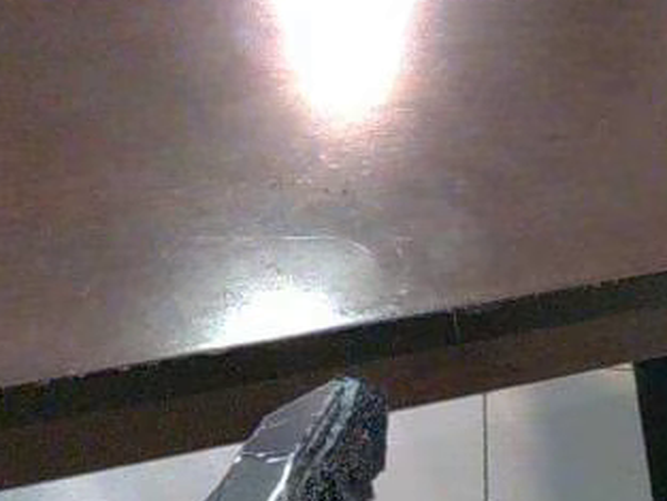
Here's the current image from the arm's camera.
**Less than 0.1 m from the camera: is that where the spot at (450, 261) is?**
nope

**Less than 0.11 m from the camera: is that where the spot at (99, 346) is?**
nope

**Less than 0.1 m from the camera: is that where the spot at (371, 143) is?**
nope

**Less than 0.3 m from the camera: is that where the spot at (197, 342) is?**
yep

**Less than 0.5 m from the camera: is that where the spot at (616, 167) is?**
yep

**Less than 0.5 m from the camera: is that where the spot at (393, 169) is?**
yep

